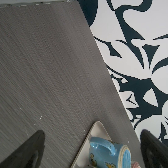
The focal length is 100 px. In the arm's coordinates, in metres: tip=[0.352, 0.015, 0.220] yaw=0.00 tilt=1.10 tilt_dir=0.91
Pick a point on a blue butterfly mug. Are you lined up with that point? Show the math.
Blue butterfly mug: pixel (105, 155)
Going straight down, the gripper lands at: (17, 123)
Offset right in the image: about 0.222 m
Offset up in the image: about -0.093 m
Image right, in the arm's axes = (cos(yaw), sin(yaw)) = (cos(0.00), sin(0.00)) = (1.000, 0.000)
Image up, in the arm's axes = (-sin(yaw), cos(yaw)) = (0.000, 1.000)
Move = offset right * image right + offset up * image up = 0.222 * (1.000, 0.000) + (-0.093) * (0.000, 1.000) = (0.222, -0.093) m
Goal = tip + move = (0.352, 0.015) + (0.222, -0.093) = (0.574, -0.078) m
Length of the move = sqrt(0.222^2 + (-0.093)^2) = 0.241 m
Lined up (within 0.02 m)? 0.241 >= 0.02, so no
